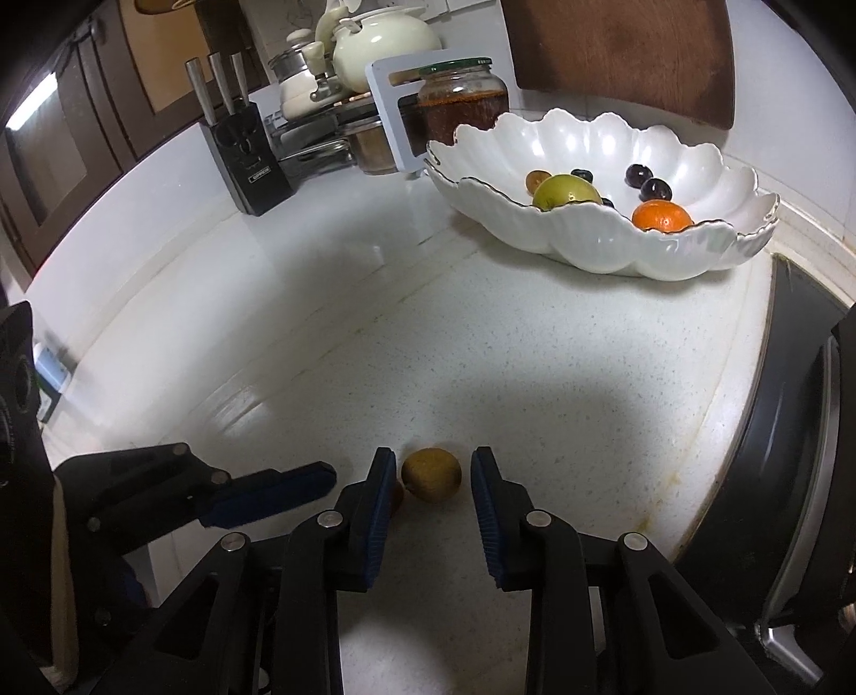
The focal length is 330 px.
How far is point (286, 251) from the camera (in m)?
0.327
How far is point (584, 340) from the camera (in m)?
0.161
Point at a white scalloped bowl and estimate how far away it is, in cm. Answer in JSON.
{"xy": [614, 240], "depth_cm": 12.7}
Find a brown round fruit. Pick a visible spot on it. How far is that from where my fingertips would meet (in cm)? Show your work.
Where the fingertips would meet: at (435, 458), depth ≈ 12.9 cm
Brown round fruit: at (431, 475), depth ≈ 11.8 cm
Ahead = object depth - fingertip depth = 11.8 - 12.9 = -1.1 cm
Right of the fingertips ≈ -0.1 cm
Down from the fingertips ≈ 0.3 cm
Total distance = √(ahead² + right² + down²) = √((-1.1)² + (-0.1)² + 0.3²) = 1.1 cm
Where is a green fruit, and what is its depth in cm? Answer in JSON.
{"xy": [565, 192], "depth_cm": 17.1}
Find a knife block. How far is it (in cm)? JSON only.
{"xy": [246, 155], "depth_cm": 40.3}
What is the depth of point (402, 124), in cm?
31.2
